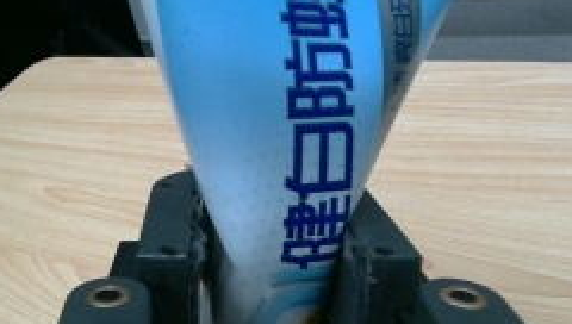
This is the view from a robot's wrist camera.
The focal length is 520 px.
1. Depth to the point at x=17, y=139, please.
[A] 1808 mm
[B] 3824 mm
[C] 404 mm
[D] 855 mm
C
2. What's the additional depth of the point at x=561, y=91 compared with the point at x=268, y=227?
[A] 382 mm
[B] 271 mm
B
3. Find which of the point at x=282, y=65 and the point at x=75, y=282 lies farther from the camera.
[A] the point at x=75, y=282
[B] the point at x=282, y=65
A
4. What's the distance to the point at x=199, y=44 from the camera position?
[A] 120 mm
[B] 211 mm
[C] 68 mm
C
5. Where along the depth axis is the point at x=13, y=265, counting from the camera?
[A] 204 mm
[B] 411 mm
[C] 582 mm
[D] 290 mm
D
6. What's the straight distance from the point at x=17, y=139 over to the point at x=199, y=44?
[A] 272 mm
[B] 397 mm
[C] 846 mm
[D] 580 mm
B
